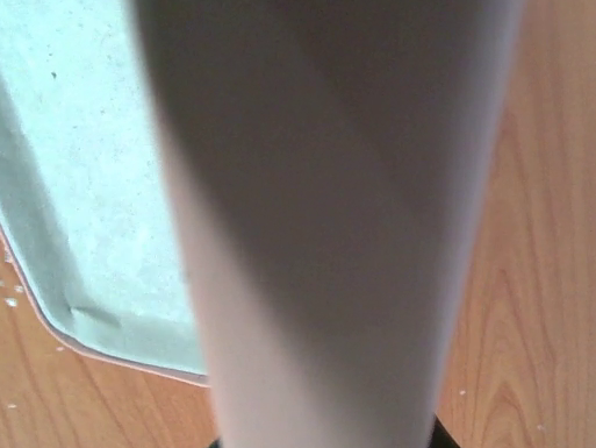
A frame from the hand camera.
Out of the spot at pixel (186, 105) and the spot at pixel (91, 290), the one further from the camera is the spot at pixel (91, 290).
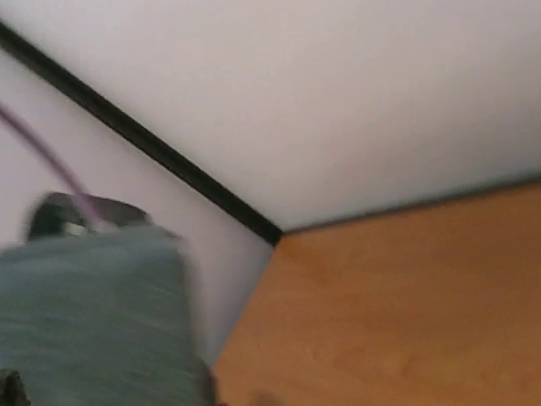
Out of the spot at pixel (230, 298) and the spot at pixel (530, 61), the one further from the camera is the spot at pixel (230, 298).
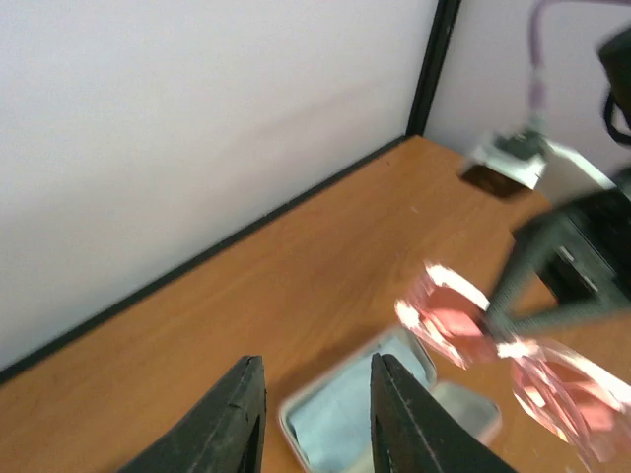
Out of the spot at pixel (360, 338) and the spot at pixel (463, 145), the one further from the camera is the spot at pixel (463, 145).
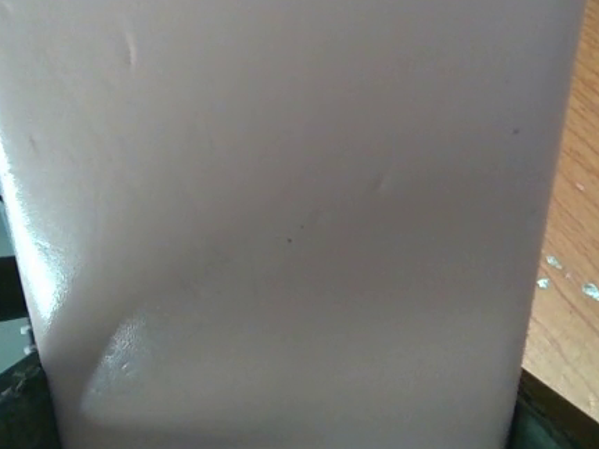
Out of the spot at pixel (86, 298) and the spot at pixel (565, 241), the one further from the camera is the spot at pixel (565, 241).
